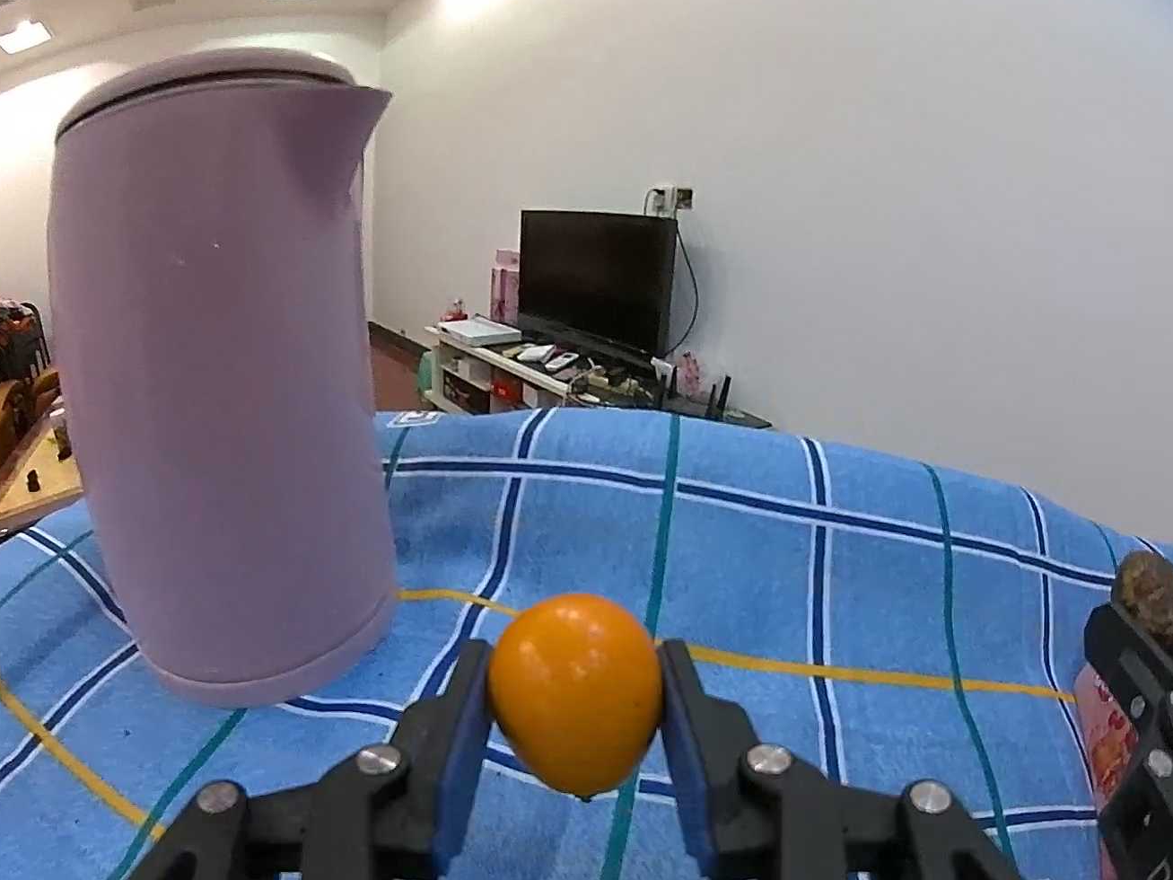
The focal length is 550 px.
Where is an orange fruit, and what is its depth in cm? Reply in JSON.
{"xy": [577, 691], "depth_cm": 9.4}
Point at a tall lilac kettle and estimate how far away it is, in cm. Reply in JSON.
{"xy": [213, 347], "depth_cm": 12.9}
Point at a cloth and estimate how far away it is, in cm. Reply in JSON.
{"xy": [811, 578], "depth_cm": 24.5}
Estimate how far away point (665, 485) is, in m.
0.27
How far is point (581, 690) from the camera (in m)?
0.09
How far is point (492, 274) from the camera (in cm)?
224.7
